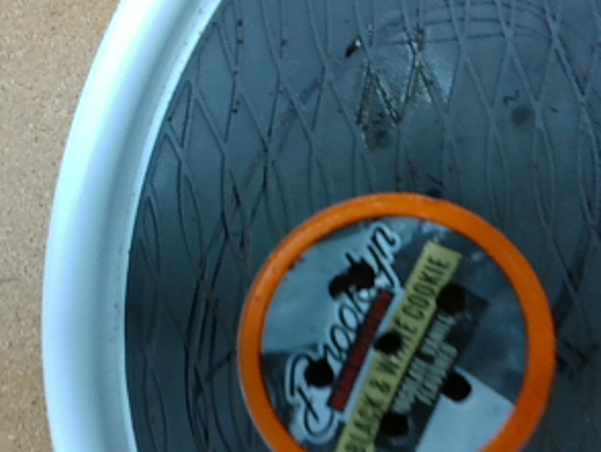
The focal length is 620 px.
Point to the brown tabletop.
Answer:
[17, 105]

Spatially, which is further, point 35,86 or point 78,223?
point 35,86

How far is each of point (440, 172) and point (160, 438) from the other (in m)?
0.090

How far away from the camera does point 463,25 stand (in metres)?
0.136

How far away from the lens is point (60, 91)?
31.7cm

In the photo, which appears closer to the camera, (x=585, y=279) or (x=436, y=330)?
(x=436, y=330)

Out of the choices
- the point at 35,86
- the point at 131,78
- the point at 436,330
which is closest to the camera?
the point at 436,330

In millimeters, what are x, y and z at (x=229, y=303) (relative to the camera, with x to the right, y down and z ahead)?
(-16, 18, 145)

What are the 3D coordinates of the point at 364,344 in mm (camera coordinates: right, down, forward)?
(11, 20, 103)

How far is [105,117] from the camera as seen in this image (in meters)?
0.131

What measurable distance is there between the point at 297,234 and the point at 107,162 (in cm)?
5.5

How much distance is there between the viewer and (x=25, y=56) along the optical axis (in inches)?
12.40

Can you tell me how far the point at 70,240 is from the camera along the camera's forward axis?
134 mm

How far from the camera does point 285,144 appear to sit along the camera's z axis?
5.53 inches

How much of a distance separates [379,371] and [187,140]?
0.069 metres

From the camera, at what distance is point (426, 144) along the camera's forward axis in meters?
0.139

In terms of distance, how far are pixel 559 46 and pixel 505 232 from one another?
0.042 meters

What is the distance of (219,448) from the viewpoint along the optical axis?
149 mm
